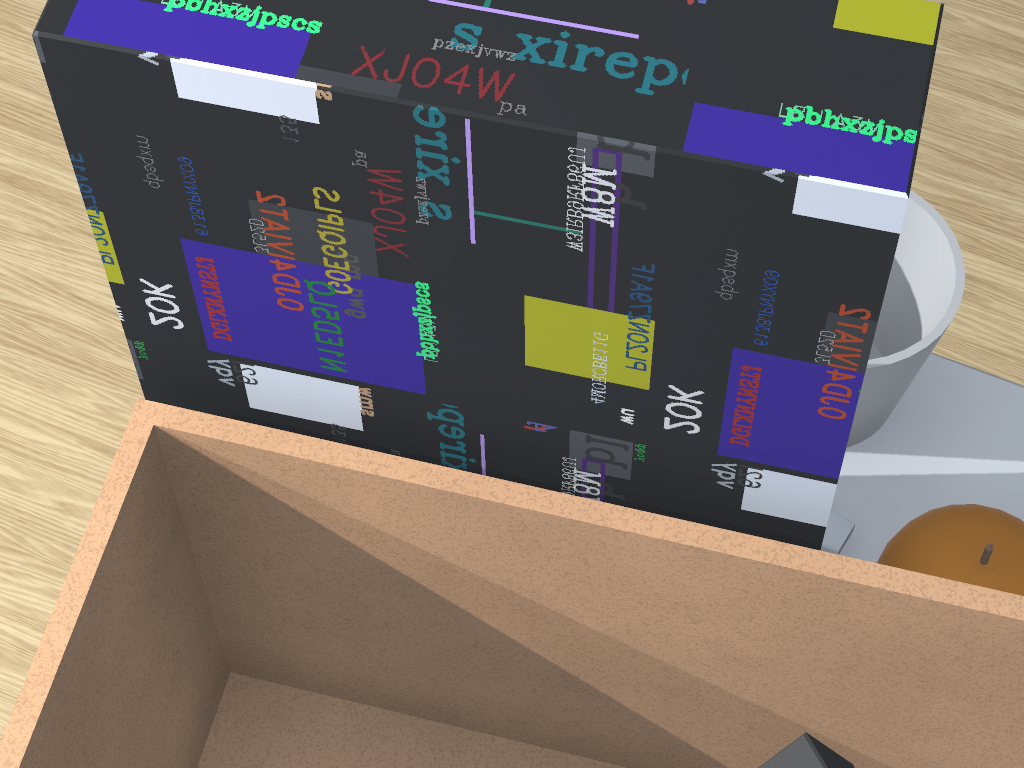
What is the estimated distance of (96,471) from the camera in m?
1.674

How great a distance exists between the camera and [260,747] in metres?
0.708

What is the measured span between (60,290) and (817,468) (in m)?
1.292

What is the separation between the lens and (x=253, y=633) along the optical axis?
68.7cm

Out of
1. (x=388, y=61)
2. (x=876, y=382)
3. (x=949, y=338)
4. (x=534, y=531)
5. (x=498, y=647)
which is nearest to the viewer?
(x=388, y=61)

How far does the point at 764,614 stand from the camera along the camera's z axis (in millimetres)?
581

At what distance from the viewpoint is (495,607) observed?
0.622m

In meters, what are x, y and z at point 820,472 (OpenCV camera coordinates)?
(0.078, 0.022, 0.550)

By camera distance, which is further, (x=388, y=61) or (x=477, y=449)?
(x=477, y=449)

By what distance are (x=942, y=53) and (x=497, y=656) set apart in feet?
4.360

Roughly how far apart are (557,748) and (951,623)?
0.185 m

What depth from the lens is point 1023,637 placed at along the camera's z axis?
0.554 meters

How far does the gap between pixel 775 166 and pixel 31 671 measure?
0.230 m

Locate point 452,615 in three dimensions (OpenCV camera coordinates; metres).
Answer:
(-0.017, 0.068, 0.635)

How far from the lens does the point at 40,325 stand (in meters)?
1.742

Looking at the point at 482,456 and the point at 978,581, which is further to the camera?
the point at 978,581

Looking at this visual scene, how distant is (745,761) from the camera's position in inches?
26.50
